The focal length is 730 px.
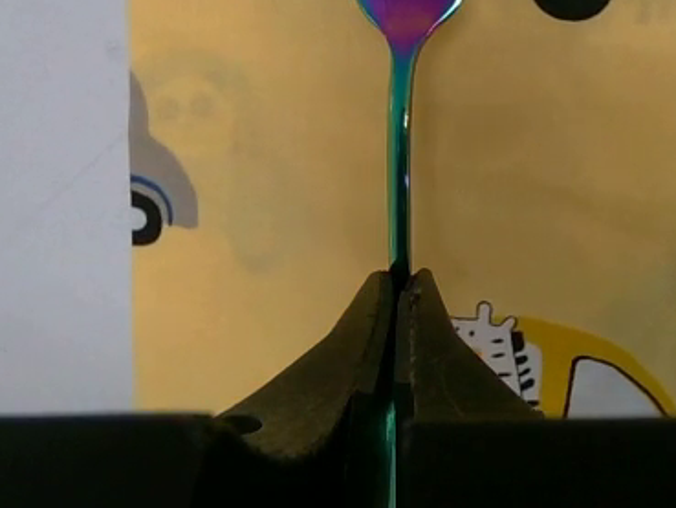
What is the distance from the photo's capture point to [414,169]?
0.566 feet

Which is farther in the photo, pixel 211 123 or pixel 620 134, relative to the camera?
pixel 211 123

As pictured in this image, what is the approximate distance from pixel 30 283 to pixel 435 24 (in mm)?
177

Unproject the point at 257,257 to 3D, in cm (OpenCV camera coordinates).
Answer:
(-2.2, 0.1, 20.6)

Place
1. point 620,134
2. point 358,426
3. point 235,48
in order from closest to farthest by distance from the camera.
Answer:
1. point 358,426
2. point 620,134
3. point 235,48

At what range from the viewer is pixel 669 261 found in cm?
14.7

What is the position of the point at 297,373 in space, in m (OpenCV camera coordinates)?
(-0.005, 0.015, 0.096)

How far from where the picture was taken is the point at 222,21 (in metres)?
0.192

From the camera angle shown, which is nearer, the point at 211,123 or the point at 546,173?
the point at 546,173

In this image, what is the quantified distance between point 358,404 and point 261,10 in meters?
0.130

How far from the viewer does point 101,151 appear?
8.95 inches

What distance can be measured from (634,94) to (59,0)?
0.170m

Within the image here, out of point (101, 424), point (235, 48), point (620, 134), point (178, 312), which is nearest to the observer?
point (101, 424)

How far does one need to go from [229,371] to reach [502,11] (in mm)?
130

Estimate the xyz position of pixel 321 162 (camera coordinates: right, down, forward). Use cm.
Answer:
(-0.4, -2.4, 18.7)

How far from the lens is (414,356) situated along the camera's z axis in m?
0.099

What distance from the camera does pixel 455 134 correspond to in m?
0.165

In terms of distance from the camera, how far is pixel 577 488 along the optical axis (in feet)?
0.103

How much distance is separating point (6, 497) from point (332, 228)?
15.7 centimetres

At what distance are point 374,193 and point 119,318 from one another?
0.104 m

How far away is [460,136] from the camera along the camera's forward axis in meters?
0.165

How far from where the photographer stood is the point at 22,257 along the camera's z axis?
25.9 cm

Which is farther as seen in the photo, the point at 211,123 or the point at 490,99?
the point at 211,123
